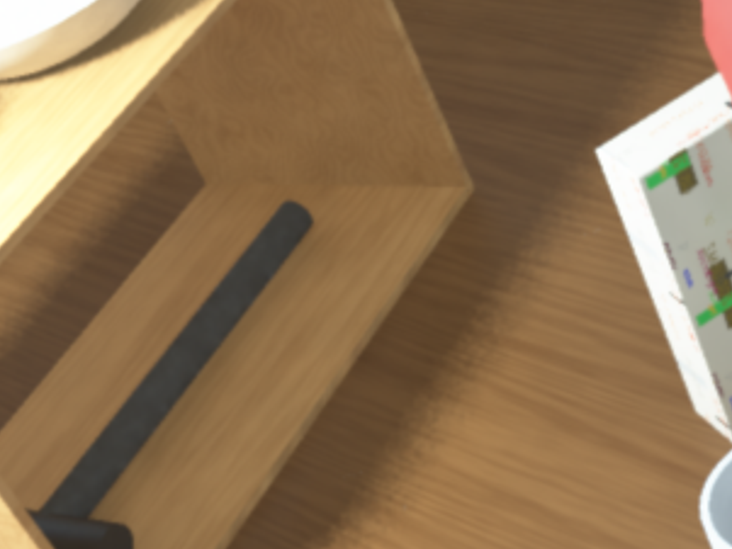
[INFO] which farther the box at 723,263 or the surface at 322,132: The surface at 322,132
[INFO] the hammer at 159,402 / the box at 723,263 distance: 15.4 inches
[INFO] estimated depth of the hammer at 159,402: 44.4 inches
[INFO] real distance the surface at 117,37 to the surface at 584,112: 13.8 inches
[INFO] the surface at 584,112 z-depth: 48.8 inches
[INFO] the surface at 689,540 camera range: 35.5 inches
[INFO] farther object (the surface at 348,146 | the surface at 117,37): The surface at 348,146
